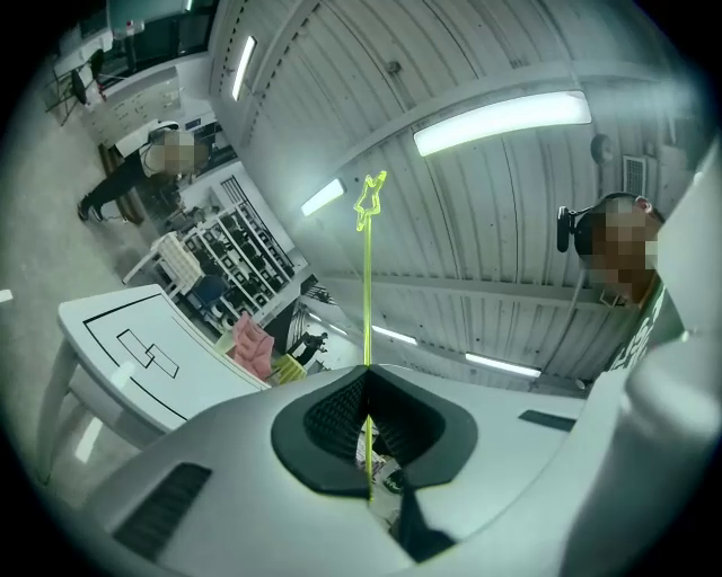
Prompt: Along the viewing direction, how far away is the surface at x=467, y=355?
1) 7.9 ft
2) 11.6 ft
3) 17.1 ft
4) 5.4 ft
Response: 1) 7.9 ft

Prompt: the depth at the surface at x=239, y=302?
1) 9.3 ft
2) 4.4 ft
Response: 1) 9.3 ft

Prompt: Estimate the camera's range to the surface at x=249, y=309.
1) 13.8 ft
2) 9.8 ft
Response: 2) 9.8 ft

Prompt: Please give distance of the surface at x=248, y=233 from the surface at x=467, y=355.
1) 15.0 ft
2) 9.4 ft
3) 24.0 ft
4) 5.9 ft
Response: 1) 15.0 ft

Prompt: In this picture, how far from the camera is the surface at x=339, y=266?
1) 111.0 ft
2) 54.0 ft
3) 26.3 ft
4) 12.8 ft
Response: 4) 12.8 ft

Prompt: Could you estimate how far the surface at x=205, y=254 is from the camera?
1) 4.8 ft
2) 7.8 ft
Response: 2) 7.8 ft

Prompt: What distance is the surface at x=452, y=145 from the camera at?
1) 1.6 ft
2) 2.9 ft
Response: 2) 2.9 ft

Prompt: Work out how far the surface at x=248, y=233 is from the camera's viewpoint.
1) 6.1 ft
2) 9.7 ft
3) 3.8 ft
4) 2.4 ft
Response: 2) 9.7 ft

